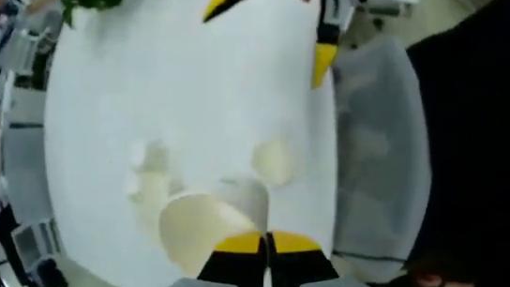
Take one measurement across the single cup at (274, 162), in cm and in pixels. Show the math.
Physical size: about 7.7 cm
Edges: (266, 140), (282, 185)
Apparent size = sqrt((282 - 266)^2 + (185 - 140)^2) = 48 px
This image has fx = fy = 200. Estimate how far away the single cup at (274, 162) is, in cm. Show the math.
Distance = focal length * physical size / apparent size = 200 * 7.7 / 48 = 32.1 cm
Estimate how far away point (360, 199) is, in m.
0.376
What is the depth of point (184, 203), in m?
0.100
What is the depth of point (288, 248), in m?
0.084
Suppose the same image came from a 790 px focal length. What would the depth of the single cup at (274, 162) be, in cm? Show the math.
Distance = focal length * physical size / apparent size = 790 * 7.7 / 48 = 126.7 cm
